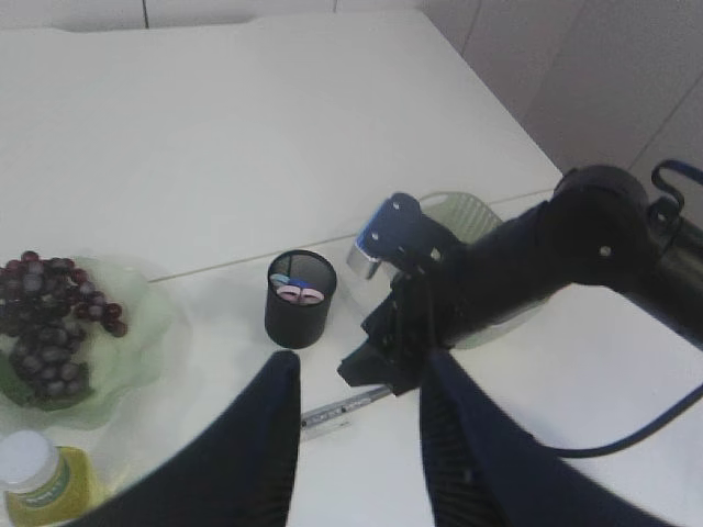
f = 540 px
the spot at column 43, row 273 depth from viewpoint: 60.1 cm
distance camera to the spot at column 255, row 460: 7.6 cm
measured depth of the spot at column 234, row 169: 87.3 cm
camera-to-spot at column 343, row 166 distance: 92.5 cm
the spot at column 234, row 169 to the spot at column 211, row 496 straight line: 83.9 cm
